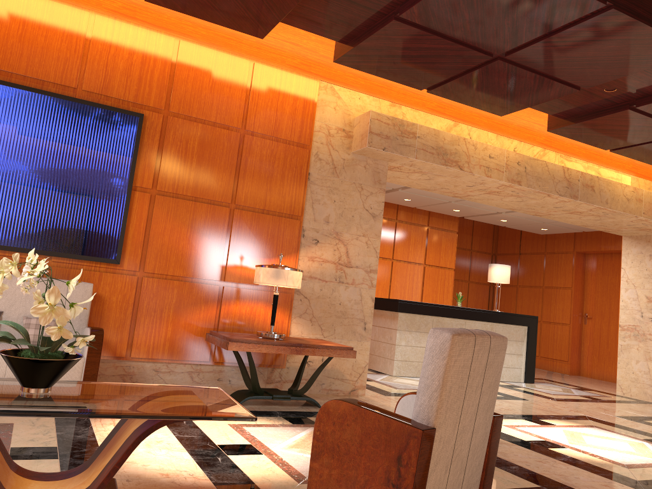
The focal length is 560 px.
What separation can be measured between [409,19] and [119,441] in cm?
360

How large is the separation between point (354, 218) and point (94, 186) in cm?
280

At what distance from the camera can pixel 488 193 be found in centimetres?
786

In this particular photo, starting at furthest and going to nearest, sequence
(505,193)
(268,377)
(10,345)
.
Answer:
(505,193)
(268,377)
(10,345)

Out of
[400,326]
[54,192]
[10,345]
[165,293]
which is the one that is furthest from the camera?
[400,326]

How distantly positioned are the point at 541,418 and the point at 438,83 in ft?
12.5

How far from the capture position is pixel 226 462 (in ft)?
11.0

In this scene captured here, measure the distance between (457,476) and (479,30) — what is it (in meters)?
3.41

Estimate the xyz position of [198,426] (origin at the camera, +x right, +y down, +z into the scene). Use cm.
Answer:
(-93, 150, 414)

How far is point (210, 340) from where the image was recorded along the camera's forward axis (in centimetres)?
528

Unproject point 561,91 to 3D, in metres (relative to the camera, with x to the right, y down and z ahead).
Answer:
(2.30, -1.27, 5.51)

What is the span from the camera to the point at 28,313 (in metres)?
4.63

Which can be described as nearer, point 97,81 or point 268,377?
point 97,81

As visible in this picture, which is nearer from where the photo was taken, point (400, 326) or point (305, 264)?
point (305, 264)

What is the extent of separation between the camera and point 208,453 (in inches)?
138

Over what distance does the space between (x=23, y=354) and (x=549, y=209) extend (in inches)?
304

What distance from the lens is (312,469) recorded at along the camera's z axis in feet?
8.25

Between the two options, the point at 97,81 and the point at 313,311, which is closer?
the point at 97,81

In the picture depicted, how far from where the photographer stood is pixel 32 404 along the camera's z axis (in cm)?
220

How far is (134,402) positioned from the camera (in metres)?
2.45

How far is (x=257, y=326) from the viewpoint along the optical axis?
5.84m

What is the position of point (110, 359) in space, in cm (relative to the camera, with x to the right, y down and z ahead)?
(-199, 127, 520)

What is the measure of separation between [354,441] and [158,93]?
4.23 m
